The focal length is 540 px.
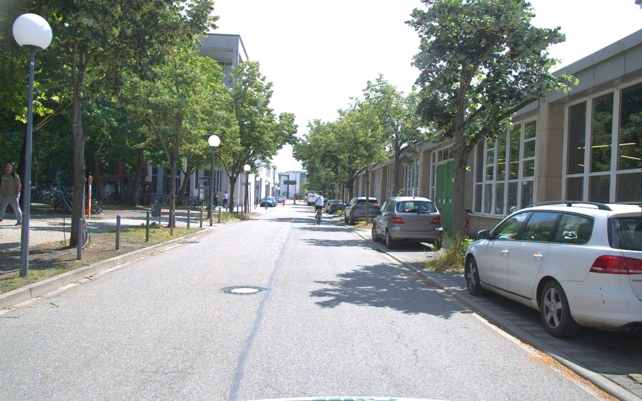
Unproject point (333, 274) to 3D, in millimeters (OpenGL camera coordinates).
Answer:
(151, -1463, -10782)

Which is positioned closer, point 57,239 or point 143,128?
point 57,239

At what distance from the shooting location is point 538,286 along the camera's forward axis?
6.62 metres

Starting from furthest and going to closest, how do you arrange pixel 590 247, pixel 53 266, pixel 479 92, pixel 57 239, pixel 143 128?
1. pixel 143 128
2. pixel 57 239
3. pixel 479 92
4. pixel 53 266
5. pixel 590 247

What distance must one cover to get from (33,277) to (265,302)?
373 centimetres

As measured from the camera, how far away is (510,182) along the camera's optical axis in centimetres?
1876

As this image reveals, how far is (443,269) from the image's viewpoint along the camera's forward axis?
38.3 ft

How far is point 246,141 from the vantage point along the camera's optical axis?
3648 centimetres

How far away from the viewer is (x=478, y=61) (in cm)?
1125

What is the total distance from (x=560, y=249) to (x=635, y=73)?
23.0ft

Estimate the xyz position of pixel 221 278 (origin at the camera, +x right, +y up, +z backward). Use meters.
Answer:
(-1.89, -1.39, -9.74)

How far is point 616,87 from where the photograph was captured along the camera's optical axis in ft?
40.9

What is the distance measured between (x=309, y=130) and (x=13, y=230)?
2378cm

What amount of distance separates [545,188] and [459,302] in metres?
7.88

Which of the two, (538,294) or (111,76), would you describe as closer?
(538,294)

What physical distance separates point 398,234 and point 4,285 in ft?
37.5

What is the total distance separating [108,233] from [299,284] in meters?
9.35

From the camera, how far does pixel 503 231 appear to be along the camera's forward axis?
26.4ft

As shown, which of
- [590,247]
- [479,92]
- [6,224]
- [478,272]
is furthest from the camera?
[6,224]

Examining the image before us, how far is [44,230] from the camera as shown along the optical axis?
52.4ft

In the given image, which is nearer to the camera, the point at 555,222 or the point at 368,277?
the point at 555,222

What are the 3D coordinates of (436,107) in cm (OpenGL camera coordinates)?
(297, 229, -1450)

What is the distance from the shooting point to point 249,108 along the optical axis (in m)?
36.4
